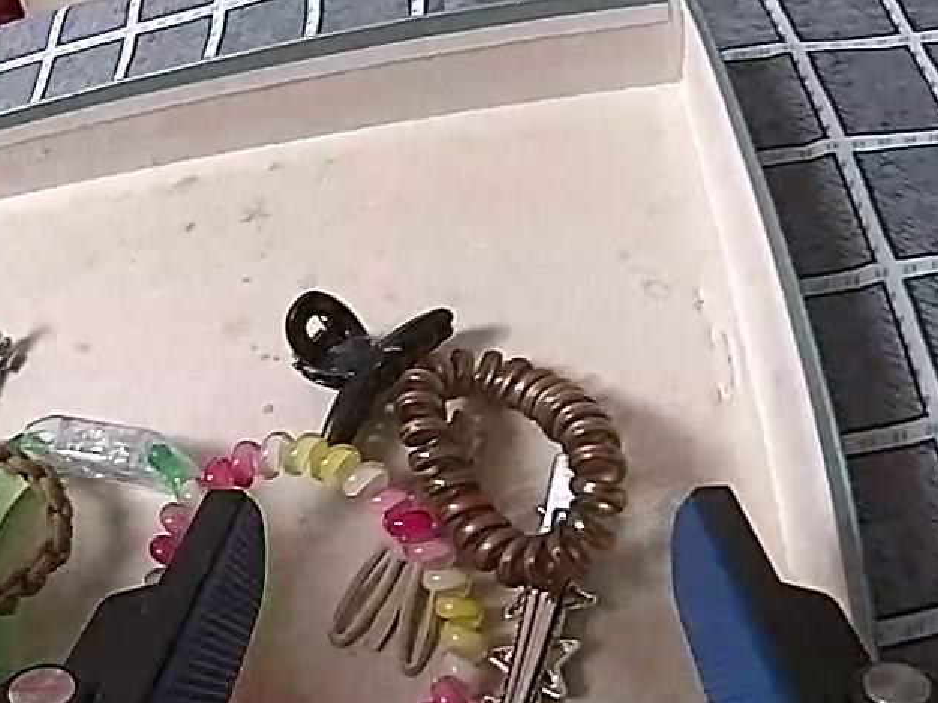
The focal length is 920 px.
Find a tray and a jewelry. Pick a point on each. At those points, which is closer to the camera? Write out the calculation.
Tray: at (543, 171), depth: about 24.8 cm
Jewelry: at (550, 556), depth: about 16.7 cm
Comparison: 16.7 < 24.8
Closer: jewelry
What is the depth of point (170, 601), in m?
0.091
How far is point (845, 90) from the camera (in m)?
0.248
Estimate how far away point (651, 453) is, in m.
0.192
